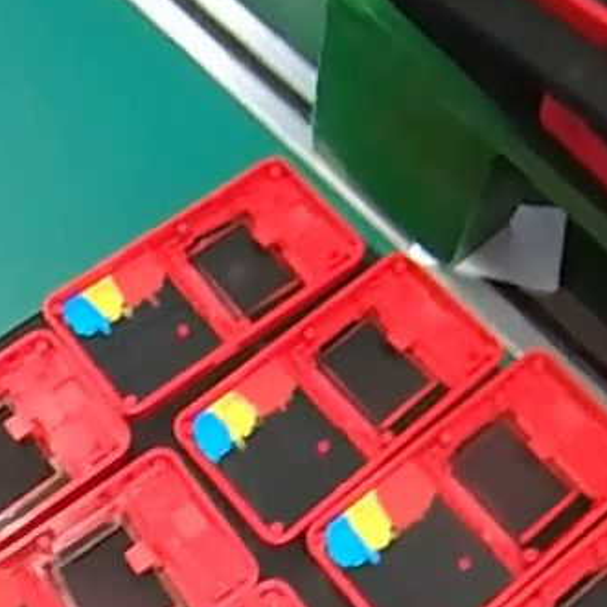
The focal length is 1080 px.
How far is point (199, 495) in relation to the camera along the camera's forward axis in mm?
400

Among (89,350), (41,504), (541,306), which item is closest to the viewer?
(41,504)

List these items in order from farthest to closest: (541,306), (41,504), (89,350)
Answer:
(541,306) → (89,350) → (41,504)

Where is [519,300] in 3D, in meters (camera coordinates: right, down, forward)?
(0.093, -0.002, 0.477)

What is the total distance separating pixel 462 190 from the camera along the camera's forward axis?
0.422 metres

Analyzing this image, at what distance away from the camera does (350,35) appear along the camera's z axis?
425 mm

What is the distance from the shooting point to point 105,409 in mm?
410

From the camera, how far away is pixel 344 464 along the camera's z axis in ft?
1.343

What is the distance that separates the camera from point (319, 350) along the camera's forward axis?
434mm

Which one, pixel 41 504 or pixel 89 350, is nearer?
pixel 41 504

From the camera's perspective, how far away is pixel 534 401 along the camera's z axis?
43.2 centimetres

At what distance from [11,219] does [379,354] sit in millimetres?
887

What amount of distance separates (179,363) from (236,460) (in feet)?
0.145

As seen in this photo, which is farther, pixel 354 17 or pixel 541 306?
pixel 541 306

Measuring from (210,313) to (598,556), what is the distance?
17.4 cm

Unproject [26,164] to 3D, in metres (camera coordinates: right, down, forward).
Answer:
(-0.308, -0.155, 1.181)

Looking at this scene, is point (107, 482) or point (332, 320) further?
point (332, 320)

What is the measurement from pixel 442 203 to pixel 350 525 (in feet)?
0.430

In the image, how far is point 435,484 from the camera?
40.8 cm

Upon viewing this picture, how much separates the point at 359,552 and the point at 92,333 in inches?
5.27

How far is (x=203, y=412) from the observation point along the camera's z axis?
0.409 meters

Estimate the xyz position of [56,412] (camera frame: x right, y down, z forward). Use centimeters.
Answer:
(-9.5, 4.2, 41.1)

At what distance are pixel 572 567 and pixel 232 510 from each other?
12.3 centimetres
